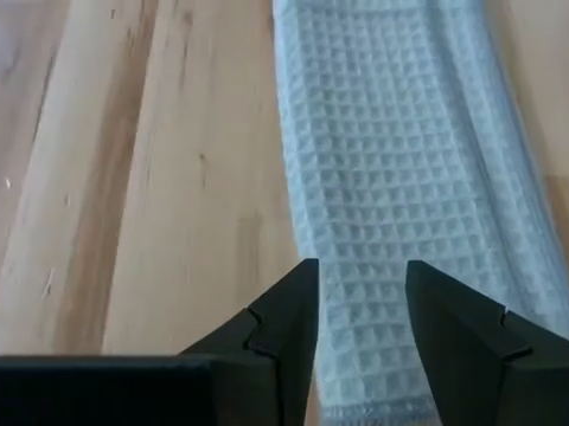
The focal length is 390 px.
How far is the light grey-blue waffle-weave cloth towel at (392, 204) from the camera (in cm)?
15.9
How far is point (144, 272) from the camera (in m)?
0.150
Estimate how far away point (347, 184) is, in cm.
15.4
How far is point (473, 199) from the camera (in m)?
0.153
